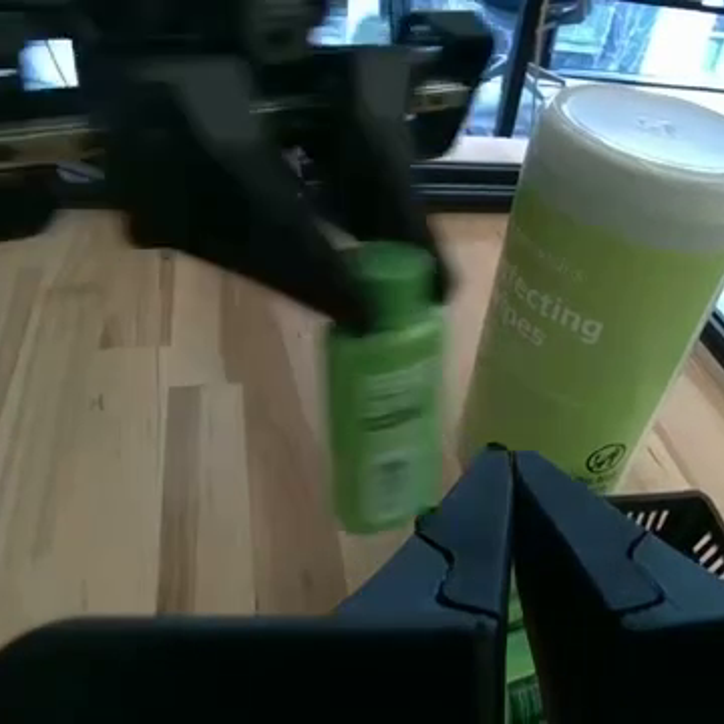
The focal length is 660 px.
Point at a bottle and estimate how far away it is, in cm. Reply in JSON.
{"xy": [385, 383], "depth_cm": 17.3}
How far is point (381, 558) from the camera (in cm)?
33.9
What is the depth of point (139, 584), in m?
0.306
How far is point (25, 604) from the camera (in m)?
0.290
